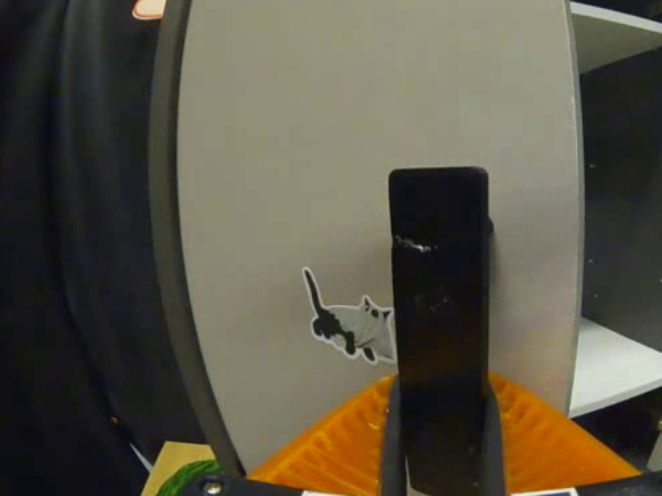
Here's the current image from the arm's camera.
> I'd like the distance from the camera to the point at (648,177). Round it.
16 cm
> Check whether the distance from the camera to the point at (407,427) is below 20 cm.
Yes
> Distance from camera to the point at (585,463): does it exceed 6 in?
No
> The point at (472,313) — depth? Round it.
10 cm
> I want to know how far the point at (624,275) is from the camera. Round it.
19 cm
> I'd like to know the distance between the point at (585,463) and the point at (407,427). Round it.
6 cm
